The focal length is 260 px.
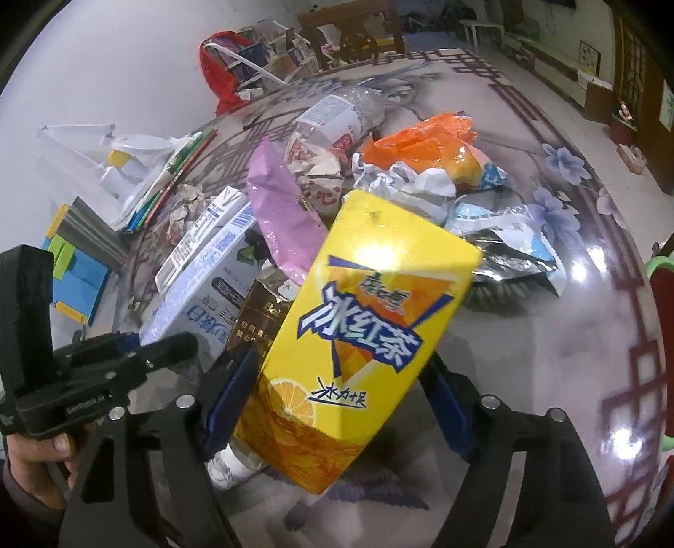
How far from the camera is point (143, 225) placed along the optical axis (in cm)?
39.0

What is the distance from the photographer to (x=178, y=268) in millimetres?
183

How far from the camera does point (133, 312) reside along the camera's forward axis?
0.927ft

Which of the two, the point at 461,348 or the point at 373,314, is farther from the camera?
the point at 461,348

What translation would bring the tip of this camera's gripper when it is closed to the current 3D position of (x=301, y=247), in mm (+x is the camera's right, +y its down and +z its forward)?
(-20, -56, 8)

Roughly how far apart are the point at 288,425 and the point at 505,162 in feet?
0.868

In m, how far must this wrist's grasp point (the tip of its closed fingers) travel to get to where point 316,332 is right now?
0.037

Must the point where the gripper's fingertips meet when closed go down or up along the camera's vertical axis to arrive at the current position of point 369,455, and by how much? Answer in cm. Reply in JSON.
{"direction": "down", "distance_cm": 6.3}

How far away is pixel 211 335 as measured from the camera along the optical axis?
0.182 meters

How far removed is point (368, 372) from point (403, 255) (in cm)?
4.4

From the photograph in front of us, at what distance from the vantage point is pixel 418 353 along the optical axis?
0.088m

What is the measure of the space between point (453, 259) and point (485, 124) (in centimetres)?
25.4

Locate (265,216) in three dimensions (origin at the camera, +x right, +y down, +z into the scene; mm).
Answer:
(-39, -36, 133)

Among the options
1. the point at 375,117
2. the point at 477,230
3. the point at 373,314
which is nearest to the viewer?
the point at 373,314

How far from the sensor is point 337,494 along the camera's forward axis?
11.9cm

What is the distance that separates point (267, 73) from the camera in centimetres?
78.4

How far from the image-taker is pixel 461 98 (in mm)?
259

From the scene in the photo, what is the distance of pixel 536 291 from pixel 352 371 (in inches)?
5.28

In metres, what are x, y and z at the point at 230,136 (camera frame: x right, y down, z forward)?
(-0.224, -0.308, 0.446)

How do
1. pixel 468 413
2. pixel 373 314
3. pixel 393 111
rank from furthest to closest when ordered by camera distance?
1. pixel 393 111
2. pixel 373 314
3. pixel 468 413

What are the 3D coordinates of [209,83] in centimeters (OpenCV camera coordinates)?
(-53.5, -84.1, 74.1)

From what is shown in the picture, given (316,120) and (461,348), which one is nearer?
(461,348)

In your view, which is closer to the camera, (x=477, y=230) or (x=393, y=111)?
(x=477, y=230)

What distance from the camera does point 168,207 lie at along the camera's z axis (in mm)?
390

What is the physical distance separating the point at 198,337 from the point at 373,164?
0.175m

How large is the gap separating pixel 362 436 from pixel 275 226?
11.1 centimetres

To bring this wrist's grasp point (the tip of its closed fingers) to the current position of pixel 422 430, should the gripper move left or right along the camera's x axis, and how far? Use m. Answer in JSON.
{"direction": "right", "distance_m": 0.047}
